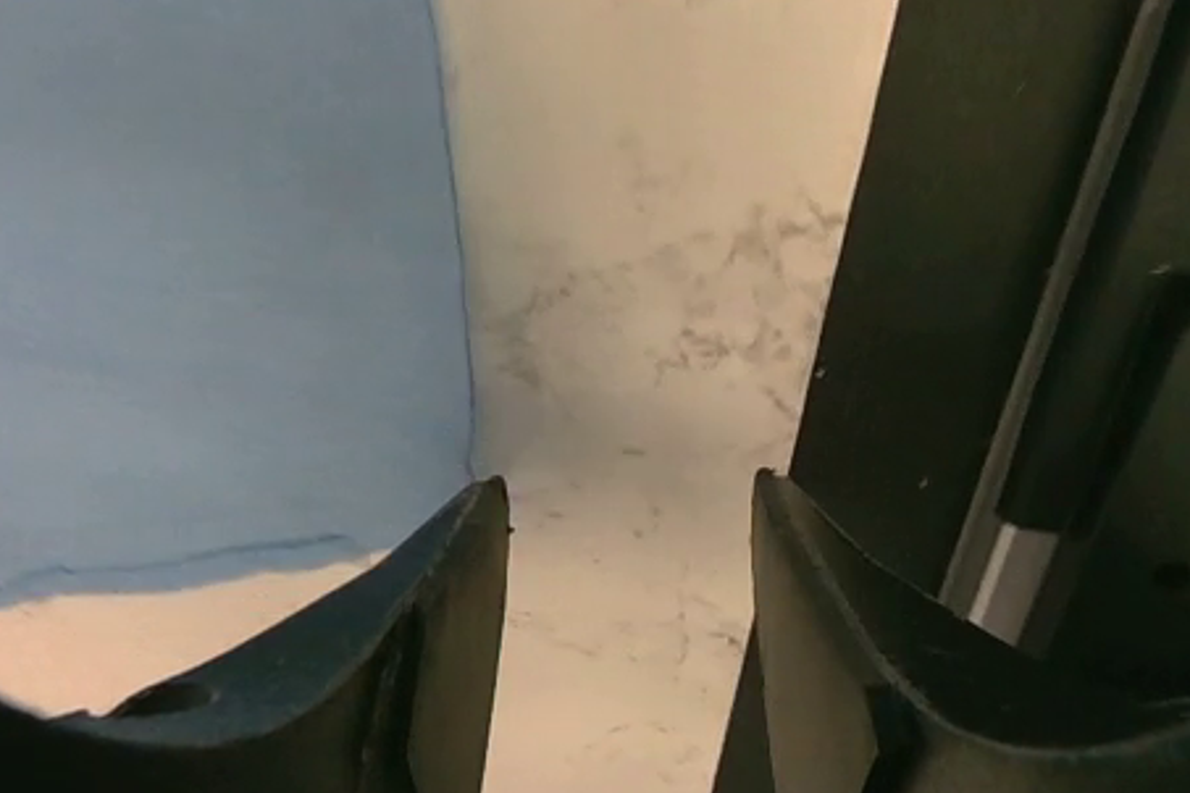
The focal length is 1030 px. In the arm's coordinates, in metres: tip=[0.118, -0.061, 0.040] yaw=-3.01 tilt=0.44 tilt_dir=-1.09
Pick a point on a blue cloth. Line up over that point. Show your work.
Blue cloth: pixel (124, 287)
Where the gripper would land: (658, 384)
Offset right in the picture ≈ -0.095 m
Offset up in the picture ≈ 0.015 m
Picture right, in the arm's axes = (cos(yaw), sin(yaw)) = (cos(-3.01), sin(-3.01)) = (-0.991, -0.131)
Picture up, in the arm's axes = (-sin(yaw), cos(yaw)) = (0.131, -0.991)
Move = offset right * picture right + offset up * picture up = -0.095 * (-0.991, -0.131) + 0.015 * (0.131, -0.991) = (0.096, -0.002) m
Target = tip + move = (0.118, -0.061) + (0.096, -0.002) = (0.214, -0.063) m
Length of the move = sqrt(0.096^2 + (-0.002)^2) = 0.096 m
Lined up before moving (within 0.02 m)? 0.096 >= 0.02, so no
